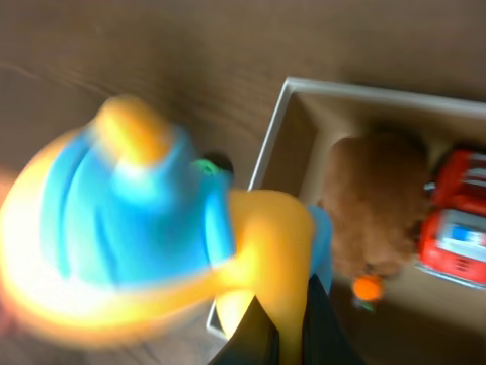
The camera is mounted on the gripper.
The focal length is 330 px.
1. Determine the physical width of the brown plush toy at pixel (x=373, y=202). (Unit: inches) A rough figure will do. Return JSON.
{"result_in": 3}
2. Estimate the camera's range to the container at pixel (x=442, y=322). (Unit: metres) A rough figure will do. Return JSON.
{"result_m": 0.27}
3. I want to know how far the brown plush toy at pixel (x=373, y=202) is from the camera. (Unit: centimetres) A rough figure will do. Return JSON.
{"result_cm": 24}
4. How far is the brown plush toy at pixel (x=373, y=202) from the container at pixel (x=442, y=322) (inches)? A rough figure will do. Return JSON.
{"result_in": 5}
